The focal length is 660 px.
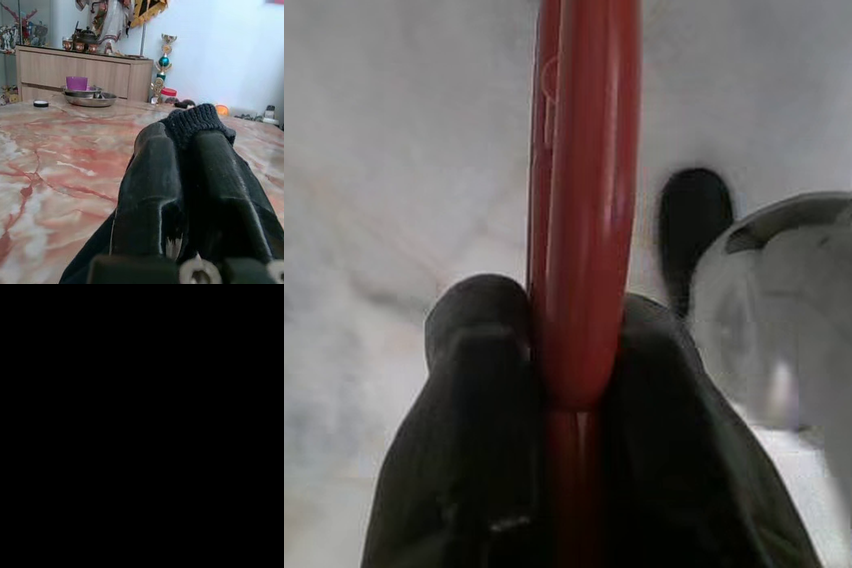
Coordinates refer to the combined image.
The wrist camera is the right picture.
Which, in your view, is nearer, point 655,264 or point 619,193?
point 619,193

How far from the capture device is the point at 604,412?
7.2 cm

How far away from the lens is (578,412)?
0.071 m

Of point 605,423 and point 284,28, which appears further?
point 284,28

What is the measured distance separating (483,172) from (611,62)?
58.4 centimetres

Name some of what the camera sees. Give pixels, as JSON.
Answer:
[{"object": "red hanger", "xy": [584, 147]}]

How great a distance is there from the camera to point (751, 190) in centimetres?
64.2

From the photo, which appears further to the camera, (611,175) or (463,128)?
(463,128)

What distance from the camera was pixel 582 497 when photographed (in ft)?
0.227

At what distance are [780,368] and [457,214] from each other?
422 mm

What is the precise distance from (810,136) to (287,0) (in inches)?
20.20

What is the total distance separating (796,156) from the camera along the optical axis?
63.7cm

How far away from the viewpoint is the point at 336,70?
0.606 meters

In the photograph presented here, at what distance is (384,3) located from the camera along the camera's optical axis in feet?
1.949

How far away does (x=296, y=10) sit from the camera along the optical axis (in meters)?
0.593

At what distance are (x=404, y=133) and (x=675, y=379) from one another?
0.598 meters

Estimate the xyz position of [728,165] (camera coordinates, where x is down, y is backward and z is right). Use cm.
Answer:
(-11.2, -63.6, 15.1)

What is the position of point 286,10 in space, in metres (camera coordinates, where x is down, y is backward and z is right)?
(-0.263, -0.593, -0.270)
